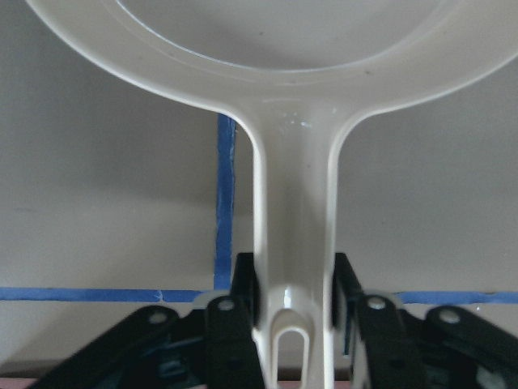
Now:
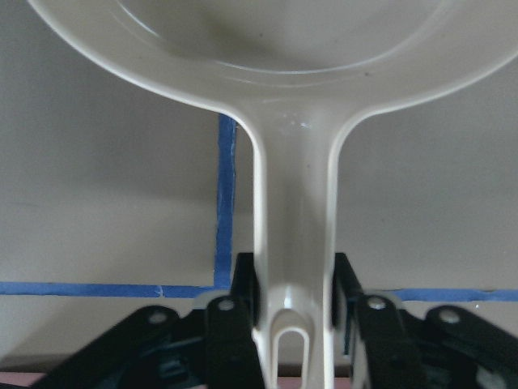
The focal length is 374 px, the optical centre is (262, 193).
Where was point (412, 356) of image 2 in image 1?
on the gripper
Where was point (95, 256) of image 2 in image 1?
[94, 261]
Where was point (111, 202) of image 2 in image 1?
[110, 207]
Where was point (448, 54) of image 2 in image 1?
[447, 58]
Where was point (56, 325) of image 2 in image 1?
[56, 330]
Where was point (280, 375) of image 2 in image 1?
[280, 378]
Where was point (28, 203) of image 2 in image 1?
[27, 208]
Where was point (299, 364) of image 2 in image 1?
[299, 367]
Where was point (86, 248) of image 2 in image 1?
[85, 253]
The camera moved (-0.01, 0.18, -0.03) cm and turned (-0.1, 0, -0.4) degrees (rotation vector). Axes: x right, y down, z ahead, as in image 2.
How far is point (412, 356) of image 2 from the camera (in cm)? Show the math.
In image 1: it moves with the camera, so can't triangulate
Estimated depth: about 8.4 cm
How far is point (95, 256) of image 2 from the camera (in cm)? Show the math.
In image 1: (94, 261)
Lens distortion: small
Corrected for the turn = (94, 261) rotated by (0.1, 0, 0.4) degrees = (94, 259)
Disparity in y = 259 - 256 = 3 px, too small to triangulate
Estimated depth: about 22.0 cm
